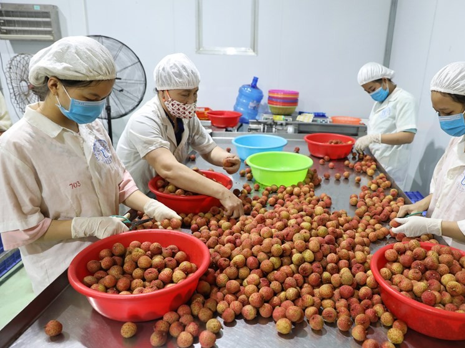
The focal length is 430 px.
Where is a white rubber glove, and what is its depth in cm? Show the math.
Pixel: (96, 226)
Edges: (71, 227), (126, 226)
Apparent size = √((126 − 71)² + (227 − 226)²) = 55 px
Actual size ≈ 17.2 cm
Depth = focal length × actual size / apparent size = 430 × 17.2 / 55 = 134.5 cm
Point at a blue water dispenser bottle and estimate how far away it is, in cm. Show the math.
Pixel: (249, 101)
Edges: (243, 122), (254, 76)
Apparent size = √((254 − 243)² + (122 − 76)²) = 47 px
Actual size ≈ 42.4 cm
Depth = focal length × actual size / apparent size = 430 × 42.4 / 47 = 387.9 cm
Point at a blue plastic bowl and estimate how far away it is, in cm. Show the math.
Pixel: (258, 144)
Edges: (235, 146), (287, 142)
Apparent size = √((287 − 235)² + (146 − 142)²) = 52 px
Actual size ≈ 31.5 cm
Depth = focal length × actual size / apparent size = 430 × 31.5 / 52 = 260.5 cm
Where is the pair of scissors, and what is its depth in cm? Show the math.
Pixel: (131, 222)
Edges: (111, 216), (153, 220)
Apparent size = √((153 − 111)² + (220 − 216)²) = 42 px
Actual size ≈ 14.3 cm
Depth = focal length × actual size / apparent size = 430 × 14.3 / 42 = 146.4 cm
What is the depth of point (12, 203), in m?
1.253
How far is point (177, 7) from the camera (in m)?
3.806
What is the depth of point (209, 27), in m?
3.898
